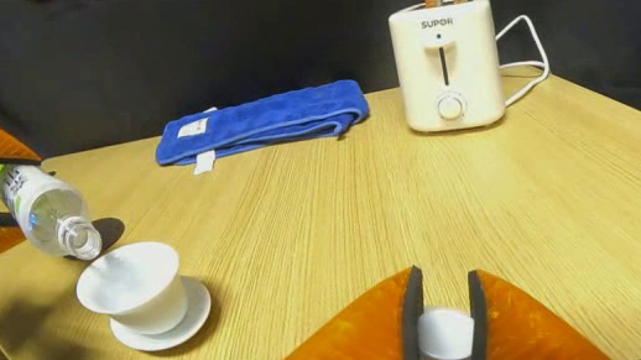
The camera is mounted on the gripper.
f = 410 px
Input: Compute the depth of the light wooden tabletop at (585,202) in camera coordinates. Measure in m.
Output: 0.247 m.
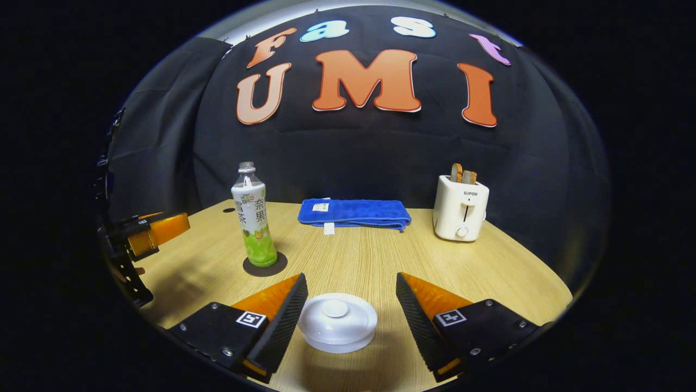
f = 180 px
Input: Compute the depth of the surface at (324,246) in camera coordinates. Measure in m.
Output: 0.391 m.
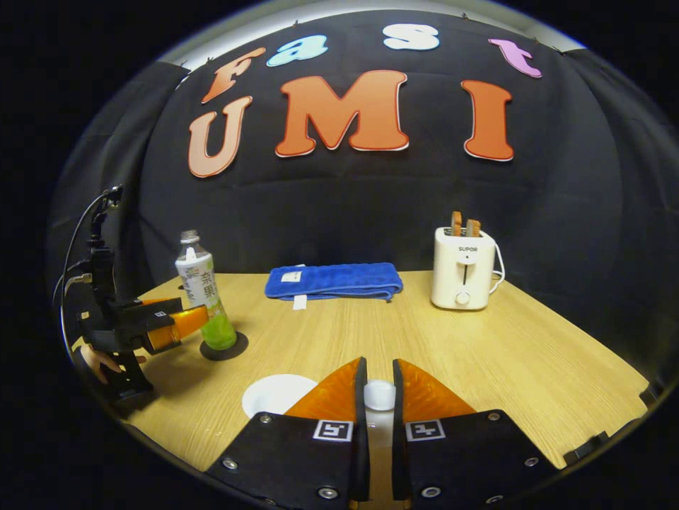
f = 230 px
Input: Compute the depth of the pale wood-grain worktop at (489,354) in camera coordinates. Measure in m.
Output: 0.251 m.
